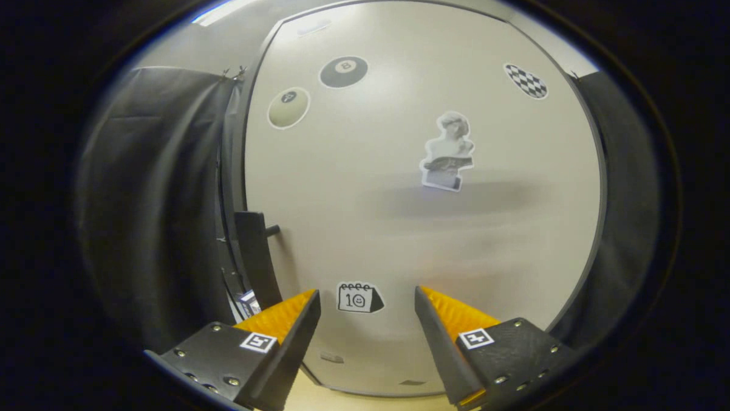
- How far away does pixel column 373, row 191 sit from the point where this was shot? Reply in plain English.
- That's 13.1 cm.
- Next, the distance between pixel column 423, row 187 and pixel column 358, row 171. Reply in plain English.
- I get 4.5 cm.
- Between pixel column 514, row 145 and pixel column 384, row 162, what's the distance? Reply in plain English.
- Just about 9.4 cm.
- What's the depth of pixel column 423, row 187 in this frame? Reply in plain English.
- Maybe 12.2 cm.
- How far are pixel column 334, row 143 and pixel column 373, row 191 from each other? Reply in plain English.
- 5.0 cm
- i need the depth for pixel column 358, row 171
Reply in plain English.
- The depth is 13.4 cm.
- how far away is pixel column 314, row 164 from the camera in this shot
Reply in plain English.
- Close to 14.3 cm.
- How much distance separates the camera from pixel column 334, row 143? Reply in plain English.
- 13.8 cm.
